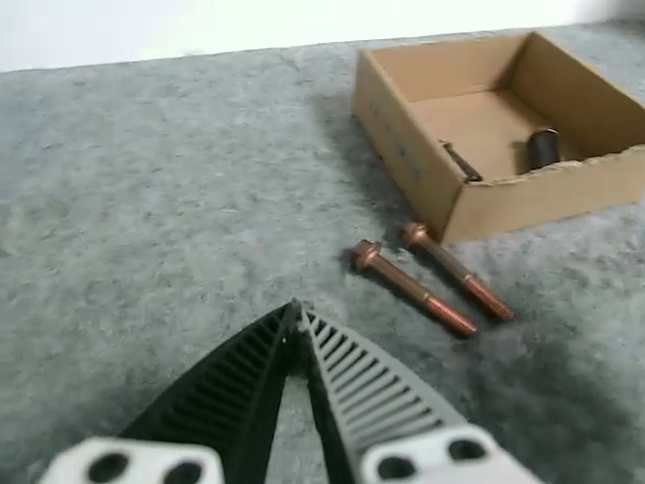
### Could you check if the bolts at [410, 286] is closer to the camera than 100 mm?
no

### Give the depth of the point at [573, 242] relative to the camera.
276 mm

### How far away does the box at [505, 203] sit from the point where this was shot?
255 mm

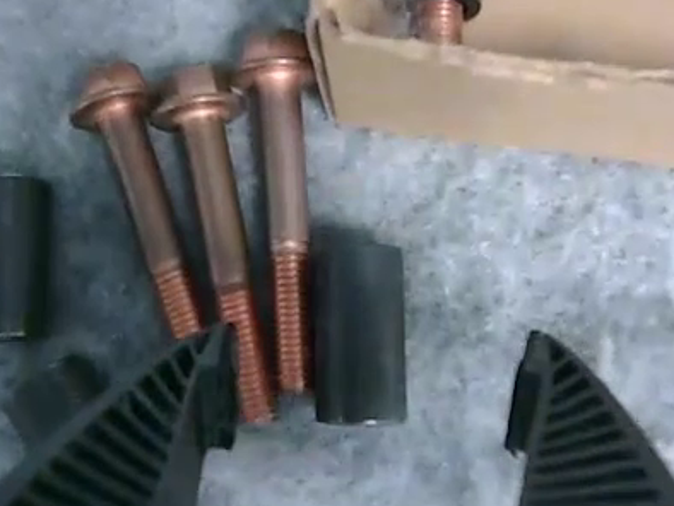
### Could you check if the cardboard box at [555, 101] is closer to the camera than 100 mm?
no

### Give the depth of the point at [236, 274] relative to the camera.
162 mm

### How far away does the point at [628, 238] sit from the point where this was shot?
167 mm

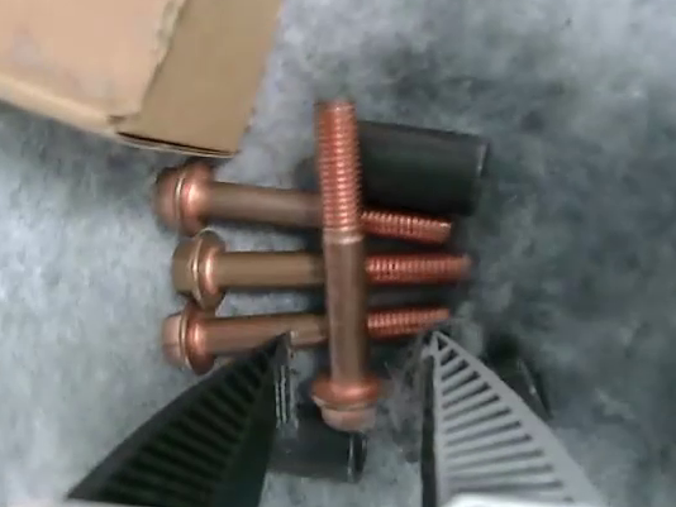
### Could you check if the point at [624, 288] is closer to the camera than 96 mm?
no

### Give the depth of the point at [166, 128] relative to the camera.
119 mm

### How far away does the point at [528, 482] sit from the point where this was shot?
82 mm

